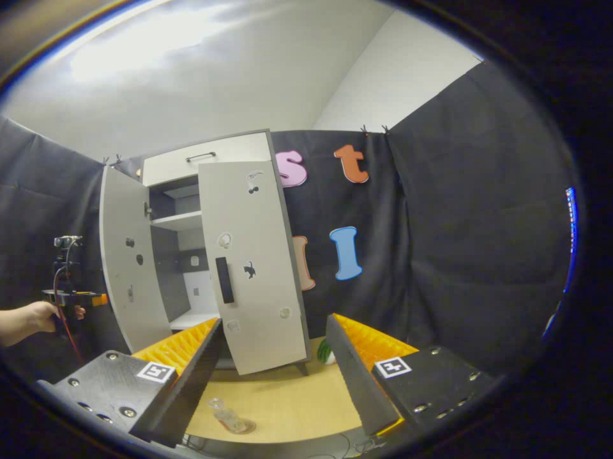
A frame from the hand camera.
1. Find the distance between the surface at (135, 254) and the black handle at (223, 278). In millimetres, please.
291
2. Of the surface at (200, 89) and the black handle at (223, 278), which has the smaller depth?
black handle at (223, 278)
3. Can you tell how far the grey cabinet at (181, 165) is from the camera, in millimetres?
614
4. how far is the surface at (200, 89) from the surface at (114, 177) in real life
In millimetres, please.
2161
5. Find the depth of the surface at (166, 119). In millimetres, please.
1797
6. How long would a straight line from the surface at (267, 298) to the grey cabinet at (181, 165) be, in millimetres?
614
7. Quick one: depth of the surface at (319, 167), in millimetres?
1096
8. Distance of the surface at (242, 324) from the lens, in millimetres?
513
